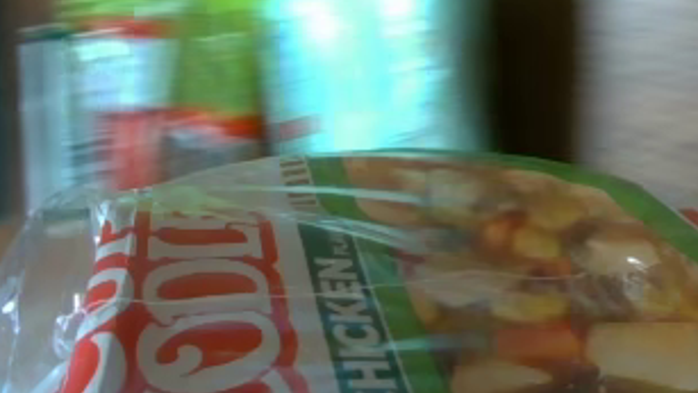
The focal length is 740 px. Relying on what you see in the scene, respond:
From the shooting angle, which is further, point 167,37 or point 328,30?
point 167,37

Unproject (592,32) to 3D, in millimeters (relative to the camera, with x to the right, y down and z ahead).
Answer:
(55, -37, 160)

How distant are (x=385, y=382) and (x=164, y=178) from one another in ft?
0.71

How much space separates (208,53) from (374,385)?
0.668ft

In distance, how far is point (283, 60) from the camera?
8.37 inches

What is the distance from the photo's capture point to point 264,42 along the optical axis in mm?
240

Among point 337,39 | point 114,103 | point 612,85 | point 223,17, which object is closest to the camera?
point 612,85

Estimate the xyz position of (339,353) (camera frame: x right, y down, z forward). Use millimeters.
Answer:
(-1, 16, 78)

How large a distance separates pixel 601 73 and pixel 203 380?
0.396 ft

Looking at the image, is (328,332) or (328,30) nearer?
(328,332)

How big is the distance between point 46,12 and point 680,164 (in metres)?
0.45

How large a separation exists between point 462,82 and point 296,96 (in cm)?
6.0

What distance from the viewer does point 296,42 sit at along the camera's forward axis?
0.20 m

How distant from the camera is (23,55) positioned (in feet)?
1.81

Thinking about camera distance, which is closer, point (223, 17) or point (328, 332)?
point (328, 332)

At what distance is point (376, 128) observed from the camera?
0.18 meters

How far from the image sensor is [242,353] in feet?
0.25

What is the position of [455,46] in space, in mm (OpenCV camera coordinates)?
(23, -33, 157)

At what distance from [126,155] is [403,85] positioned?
0.494ft

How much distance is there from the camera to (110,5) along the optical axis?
11.56 inches

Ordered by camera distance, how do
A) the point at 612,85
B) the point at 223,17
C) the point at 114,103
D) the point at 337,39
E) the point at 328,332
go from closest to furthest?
the point at 328,332
the point at 612,85
the point at 337,39
the point at 223,17
the point at 114,103

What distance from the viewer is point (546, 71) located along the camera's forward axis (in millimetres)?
173

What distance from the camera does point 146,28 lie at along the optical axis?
274mm
